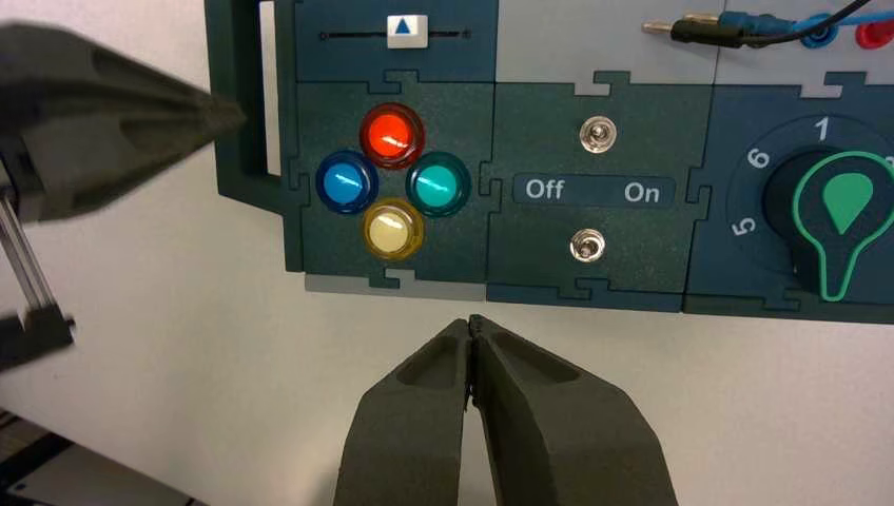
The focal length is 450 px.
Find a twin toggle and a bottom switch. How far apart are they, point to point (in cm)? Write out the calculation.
Twin toggle: pixel (598, 133), depth ≈ 21.2 cm
Bottom switch: pixel (586, 246), depth ≈ 22.3 cm
Difference in the image plane ≈ 5.3 cm
Depth difference = 22.3 − 21.2 = 1.1 cm
Straight-line distance = √(difference in the image plane² + depth difference²) = √(5.3² + 1.1²) = 5.4 cm
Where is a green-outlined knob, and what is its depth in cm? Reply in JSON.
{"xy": [844, 211], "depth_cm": 18.7}
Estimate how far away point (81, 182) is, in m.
0.149
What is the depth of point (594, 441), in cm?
7.1
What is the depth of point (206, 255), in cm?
34.8
